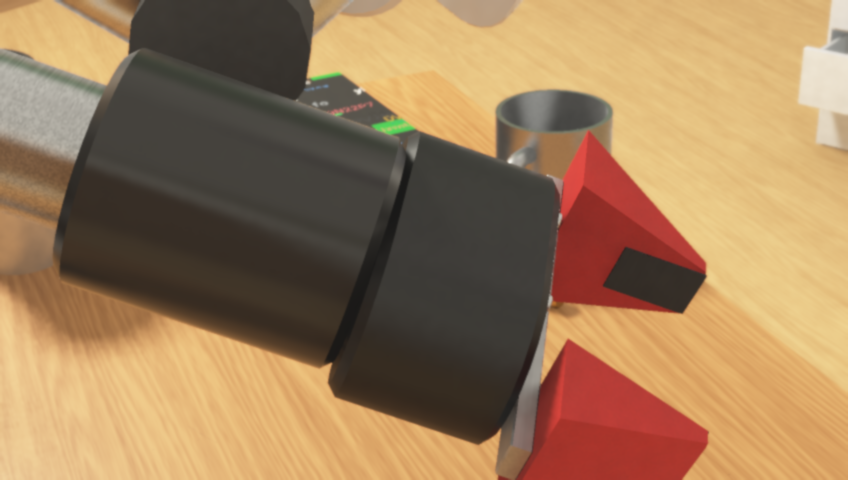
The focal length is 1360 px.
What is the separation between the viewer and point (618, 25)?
348.0cm

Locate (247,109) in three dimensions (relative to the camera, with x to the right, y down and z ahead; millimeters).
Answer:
(-46, -34, 351)

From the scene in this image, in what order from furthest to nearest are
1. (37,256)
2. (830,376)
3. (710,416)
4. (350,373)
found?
(830,376), (37,256), (710,416), (350,373)

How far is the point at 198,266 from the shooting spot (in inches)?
13.48

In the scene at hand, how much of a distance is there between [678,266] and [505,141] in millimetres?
382

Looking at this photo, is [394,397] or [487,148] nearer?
[394,397]

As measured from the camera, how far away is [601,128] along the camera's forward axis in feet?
2.520

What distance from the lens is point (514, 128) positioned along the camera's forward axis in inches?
30.21

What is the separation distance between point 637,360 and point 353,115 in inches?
13.56

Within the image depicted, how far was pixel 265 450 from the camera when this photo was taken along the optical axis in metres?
0.629

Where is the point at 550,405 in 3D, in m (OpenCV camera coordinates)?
(0.031, 0.041, 0.335)

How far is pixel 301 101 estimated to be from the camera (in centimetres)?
98.2

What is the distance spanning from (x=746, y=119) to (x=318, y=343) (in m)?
2.670

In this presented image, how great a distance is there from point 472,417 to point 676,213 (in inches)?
87.52

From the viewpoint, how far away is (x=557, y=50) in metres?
3.327

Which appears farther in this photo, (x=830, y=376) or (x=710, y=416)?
(x=830, y=376)

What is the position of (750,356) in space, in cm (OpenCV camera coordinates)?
(16.5, 5.9, 68.8)

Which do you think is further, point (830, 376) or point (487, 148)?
point (830, 376)

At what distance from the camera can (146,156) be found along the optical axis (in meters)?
0.337

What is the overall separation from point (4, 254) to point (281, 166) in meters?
0.483

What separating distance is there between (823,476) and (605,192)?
26.8 centimetres

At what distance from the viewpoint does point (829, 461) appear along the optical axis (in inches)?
23.99

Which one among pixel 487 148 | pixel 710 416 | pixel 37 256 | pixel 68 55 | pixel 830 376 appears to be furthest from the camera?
pixel 68 55
